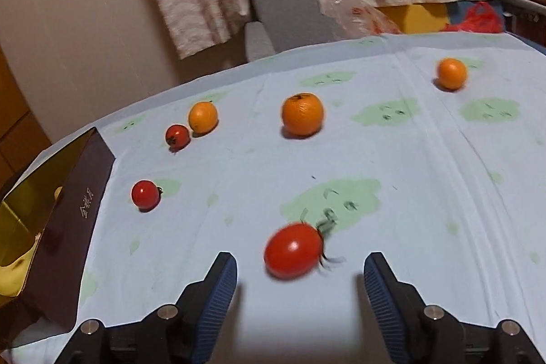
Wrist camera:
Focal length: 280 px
**Question:** For my lab report, what is the width of the small orange citrus fruit at (301, 112)? [cm] No need to be exact.
**Answer:** 4 cm

**Question:** Can I get the width of the red oval tomato at (294, 250)? [cm] No need to be exact.
**Answer:** 3 cm

**Question:** Report the point-to-point distance between the small orange citrus fruit at (301, 112) and the red oval tomato at (294, 250). [cm] No need to be exact.
**Answer:** 14 cm

